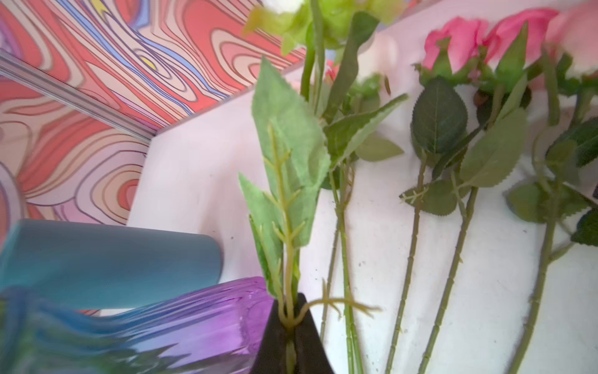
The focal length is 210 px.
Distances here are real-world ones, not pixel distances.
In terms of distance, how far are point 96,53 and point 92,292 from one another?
48.1 cm

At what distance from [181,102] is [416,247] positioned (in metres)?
0.592

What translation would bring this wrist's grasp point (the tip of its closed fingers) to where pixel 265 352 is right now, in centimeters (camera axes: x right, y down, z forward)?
(-0.5, -0.3, -3.1)

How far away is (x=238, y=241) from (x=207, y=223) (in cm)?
9.0

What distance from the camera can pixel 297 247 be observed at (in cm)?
7.1

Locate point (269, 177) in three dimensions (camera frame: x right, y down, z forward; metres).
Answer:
(-0.006, -0.003, 0.069)

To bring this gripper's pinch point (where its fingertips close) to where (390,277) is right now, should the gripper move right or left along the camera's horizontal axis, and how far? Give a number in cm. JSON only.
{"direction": "right", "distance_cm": 10.2}

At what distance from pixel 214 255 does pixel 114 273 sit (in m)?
0.124

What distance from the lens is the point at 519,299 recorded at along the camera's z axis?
156mm

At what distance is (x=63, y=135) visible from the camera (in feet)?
1.755

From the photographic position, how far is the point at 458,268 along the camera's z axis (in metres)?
0.180

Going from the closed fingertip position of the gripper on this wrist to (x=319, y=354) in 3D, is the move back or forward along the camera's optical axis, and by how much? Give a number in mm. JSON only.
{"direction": "back", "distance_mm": 32}

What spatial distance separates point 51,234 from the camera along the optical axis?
192 mm

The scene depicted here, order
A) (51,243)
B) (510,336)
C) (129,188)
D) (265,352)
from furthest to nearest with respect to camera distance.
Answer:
(129,188) → (51,243) → (510,336) → (265,352)

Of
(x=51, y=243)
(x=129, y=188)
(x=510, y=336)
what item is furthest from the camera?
(x=129, y=188)

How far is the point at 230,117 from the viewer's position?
44.8 centimetres

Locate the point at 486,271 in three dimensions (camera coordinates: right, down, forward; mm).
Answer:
(163, 64, 170)

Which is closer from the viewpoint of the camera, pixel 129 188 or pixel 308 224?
pixel 308 224

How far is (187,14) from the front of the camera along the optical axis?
0.351 m

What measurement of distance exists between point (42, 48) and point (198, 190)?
436 millimetres

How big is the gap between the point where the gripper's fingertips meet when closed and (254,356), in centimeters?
12.6

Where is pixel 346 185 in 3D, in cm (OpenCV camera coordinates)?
(7.1, -0.1, 25.0)

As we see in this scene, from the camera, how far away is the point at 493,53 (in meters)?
0.181

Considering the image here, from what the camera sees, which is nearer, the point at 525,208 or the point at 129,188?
the point at 525,208

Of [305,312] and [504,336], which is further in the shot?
[504,336]

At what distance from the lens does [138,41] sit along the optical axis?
1.338 ft

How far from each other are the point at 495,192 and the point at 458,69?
0.361ft
